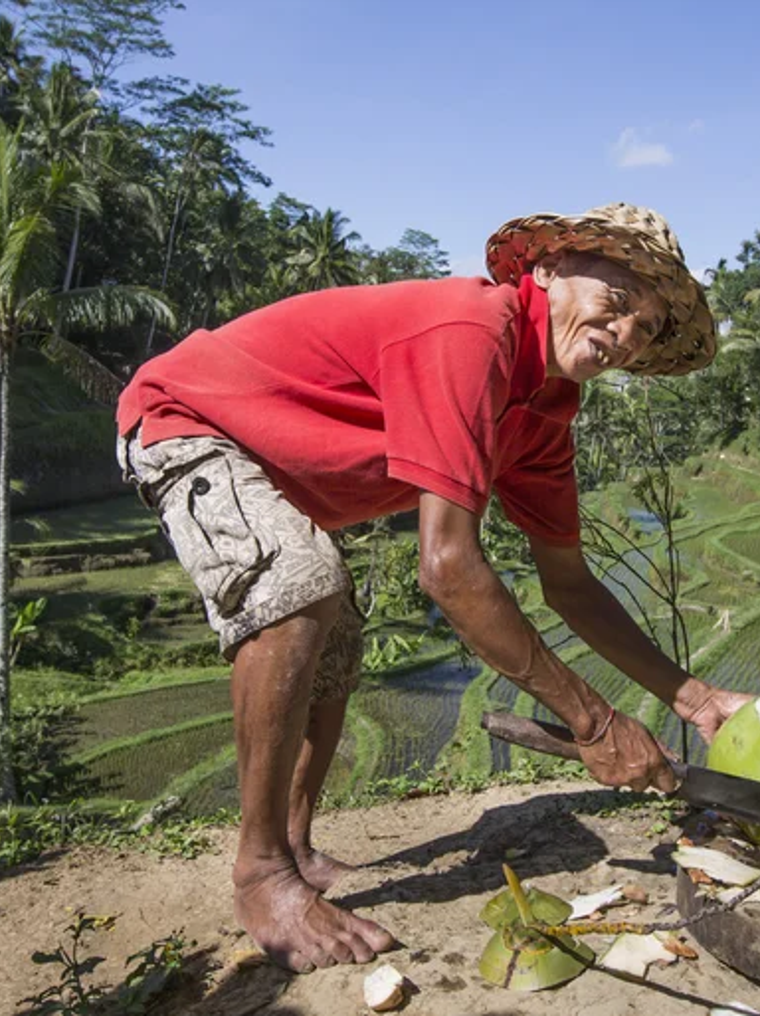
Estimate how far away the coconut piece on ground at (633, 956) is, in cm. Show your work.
Endpoints: (603, 956), (678, 958)
Real span ≈ 13.0 cm
Apparent span = √((678 - 603)² + (958 - 956)²) = 75 px
Focal length ≈ 960 px
Distance = focal length · real span / apparent span = 960 · 13.0 / 75 = 166.4 cm
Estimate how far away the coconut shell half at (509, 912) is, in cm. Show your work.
Endpoints: (480, 913), (571, 908)
Real span ≈ 17.5 cm
Apparent span = √((571 - 480)² + (913 - 908)²) = 91 px
Distance = focal length · real span / apparent span = 960 · 17.5 / 91 = 184.6 cm
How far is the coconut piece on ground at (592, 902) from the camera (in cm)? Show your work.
Endpoints: (571, 910), (623, 894)
Real span ≈ 10.7 cm
Apparent span = √((623 - 571)² + (910 - 894)²) = 54 px
Distance = focal length · real span / apparent span = 960 · 10.7 / 54 = 190.2 cm
